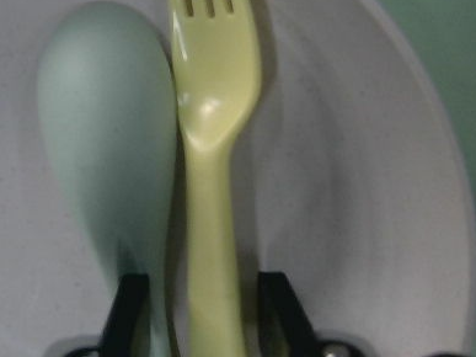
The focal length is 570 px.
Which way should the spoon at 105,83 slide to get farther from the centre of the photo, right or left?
Left.
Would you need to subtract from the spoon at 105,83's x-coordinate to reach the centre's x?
No.
